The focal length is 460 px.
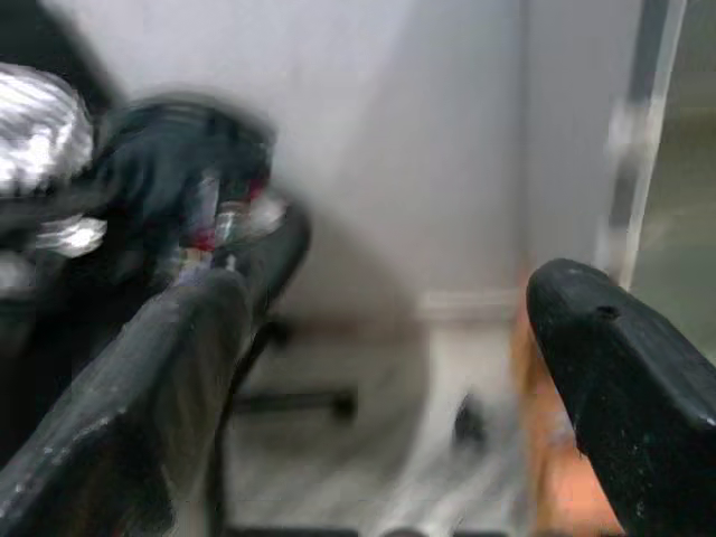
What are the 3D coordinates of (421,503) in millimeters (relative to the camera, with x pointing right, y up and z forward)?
(108, -422, 817)

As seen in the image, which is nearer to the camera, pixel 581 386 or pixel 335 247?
pixel 581 386

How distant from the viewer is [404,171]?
0.838m

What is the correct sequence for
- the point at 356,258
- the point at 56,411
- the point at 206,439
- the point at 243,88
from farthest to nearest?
the point at 356,258 > the point at 243,88 > the point at 206,439 > the point at 56,411

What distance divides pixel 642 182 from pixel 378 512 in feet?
2.358

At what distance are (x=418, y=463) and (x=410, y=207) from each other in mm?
495

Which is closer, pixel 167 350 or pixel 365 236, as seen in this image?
pixel 167 350

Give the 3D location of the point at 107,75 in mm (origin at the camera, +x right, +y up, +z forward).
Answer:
(-455, 352, 807)

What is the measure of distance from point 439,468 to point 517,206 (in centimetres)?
51.7

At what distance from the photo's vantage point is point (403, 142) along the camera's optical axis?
815 mm

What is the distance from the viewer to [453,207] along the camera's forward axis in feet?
2.813

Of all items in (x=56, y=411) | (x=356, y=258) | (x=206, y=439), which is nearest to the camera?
(x=56, y=411)

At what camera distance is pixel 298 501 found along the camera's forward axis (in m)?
0.850

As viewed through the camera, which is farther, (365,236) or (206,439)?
(365,236)

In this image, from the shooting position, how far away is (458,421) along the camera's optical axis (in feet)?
3.068

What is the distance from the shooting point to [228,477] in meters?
0.911

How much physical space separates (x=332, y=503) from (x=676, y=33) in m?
0.844

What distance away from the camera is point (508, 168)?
2.688ft

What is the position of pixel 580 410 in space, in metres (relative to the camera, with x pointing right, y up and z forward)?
(0.039, -0.025, 0.080)

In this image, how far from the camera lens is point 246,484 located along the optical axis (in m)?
0.892

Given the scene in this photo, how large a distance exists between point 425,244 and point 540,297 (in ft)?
2.675

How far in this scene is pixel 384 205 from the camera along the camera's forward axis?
870 mm
